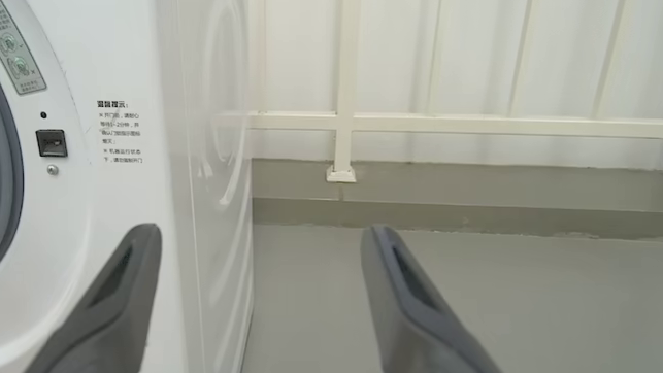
<question>Is the spot at pixel (620, 351) further back in the scene than the spot at pixel (506, 158)? (Y/N)</question>
<answer>N</answer>
<question>dist the white railing at (512, 128) to the spot at pixel (54, 304)? Roughly is fine. Reply in plain English.</question>
<answer>About 4 ft, straight-line.</answer>
<question>The spot at pixel (410, 64) and the spot at pixel (214, 355): distance? Roughly is fine. Reply in plain English.</question>
<answer>Roughly 3 ft.</answer>
<question>Which is more close to camera, the spot at pixel (54, 304) or the spot at pixel (539, 117)? Reply in plain English.</question>
<answer>That's the spot at pixel (54, 304).</answer>
<question>What's the distance to the white railing at (512, 128) from the camera position? Roughly is fine. Reply in plain English.</question>
<answer>Approximately 5 ft.</answer>
<question>Tell me the distance from the viewpoint to the spot at pixel (214, 355). Roughly is fine. Reply in plain English.</question>
<answer>Its depth is about 2 ft.</answer>
